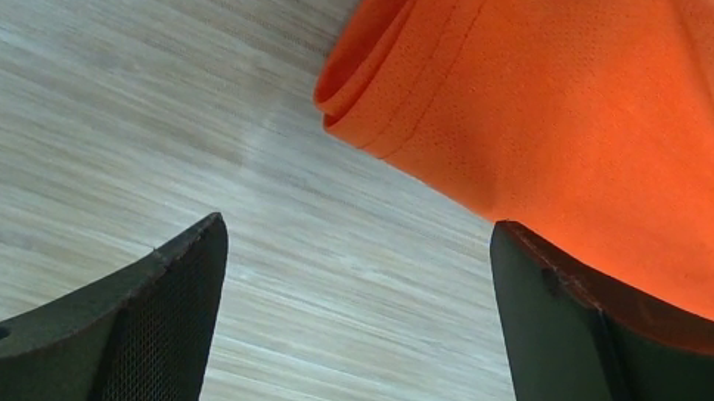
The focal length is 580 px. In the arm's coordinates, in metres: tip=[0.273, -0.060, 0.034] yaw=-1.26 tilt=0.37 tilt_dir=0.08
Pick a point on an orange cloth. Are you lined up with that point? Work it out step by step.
Orange cloth: pixel (596, 46)
Spot straight below the gripper: (356, 182)
Gap right in the image ≈ 0.064 m
Gap up in the image ≈ 0.041 m
Image right, in the arm's axes = (cos(yaw), sin(yaw)) = (cos(-1.26), sin(-1.26)) = (0.306, -0.952)
Image up, in the arm's axes = (-sin(yaw), cos(yaw)) = (0.952, 0.306)
Move = gap right × image right + gap up × image up = 0.064 × (0.306, -0.952) + 0.041 × (0.952, 0.306) = (0.059, -0.048) m
Goal = tip + move = (0.273, -0.060) + (0.059, -0.048) = (0.332, -0.108) m
Distance to move = √(0.059² + (-0.048)²) = 0.076 m
Lined up (within 0.02 m)? 0.076 ≥ 0.02, so no
